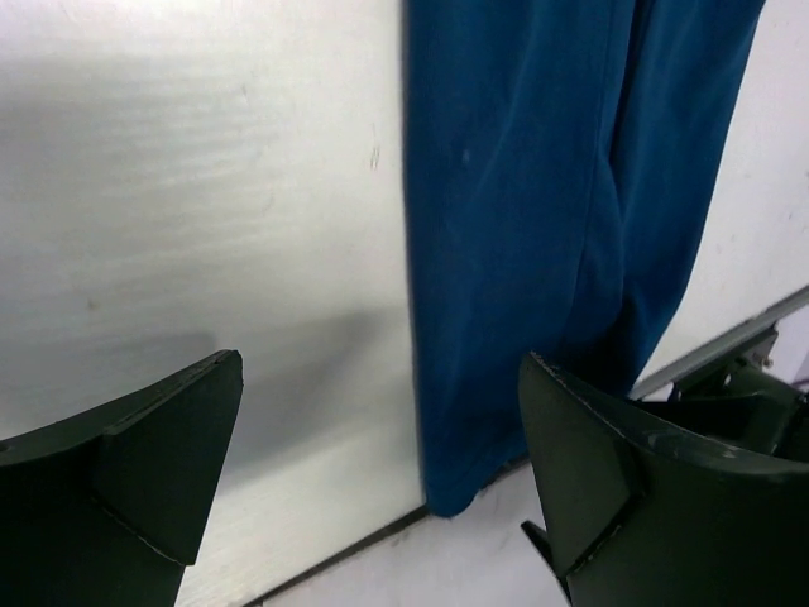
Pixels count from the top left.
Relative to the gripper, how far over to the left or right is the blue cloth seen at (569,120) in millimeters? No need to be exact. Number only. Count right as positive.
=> 77
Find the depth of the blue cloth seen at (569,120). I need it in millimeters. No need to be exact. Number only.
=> 206
